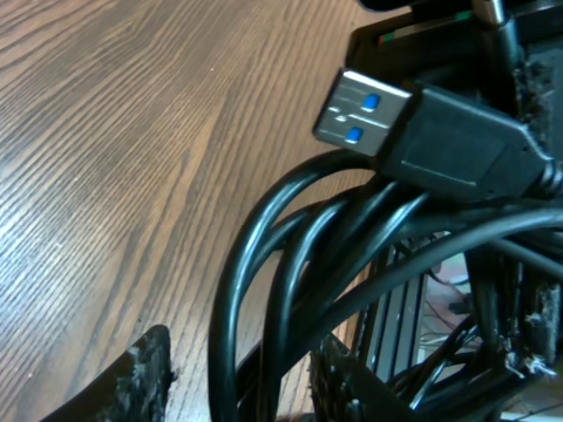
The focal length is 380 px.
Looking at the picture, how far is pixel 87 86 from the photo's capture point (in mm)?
247

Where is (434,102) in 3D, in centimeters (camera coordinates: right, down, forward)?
(3.4, -2.5, 9.0)

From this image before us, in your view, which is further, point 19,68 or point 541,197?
point 19,68

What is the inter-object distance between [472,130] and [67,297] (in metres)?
0.208

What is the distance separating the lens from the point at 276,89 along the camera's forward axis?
36.8 centimetres

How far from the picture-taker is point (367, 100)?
90 millimetres

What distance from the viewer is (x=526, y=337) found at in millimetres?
110

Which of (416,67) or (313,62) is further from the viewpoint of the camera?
(313,62)

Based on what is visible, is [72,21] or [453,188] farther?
[72,21]

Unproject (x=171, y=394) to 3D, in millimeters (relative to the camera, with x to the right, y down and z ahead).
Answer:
(-66, 111, 223)

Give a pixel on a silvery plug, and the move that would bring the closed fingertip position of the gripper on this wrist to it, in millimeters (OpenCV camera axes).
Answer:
(363,111), offset (29, -57, -3)

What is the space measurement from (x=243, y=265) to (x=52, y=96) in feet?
0.698

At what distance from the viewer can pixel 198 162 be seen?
286 mm

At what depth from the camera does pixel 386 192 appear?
101 mm

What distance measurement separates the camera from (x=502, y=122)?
9.4 centimetres

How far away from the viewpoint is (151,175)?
10.14 inches

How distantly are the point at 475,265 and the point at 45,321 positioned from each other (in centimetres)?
20.3

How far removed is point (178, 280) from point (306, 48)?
298 mm
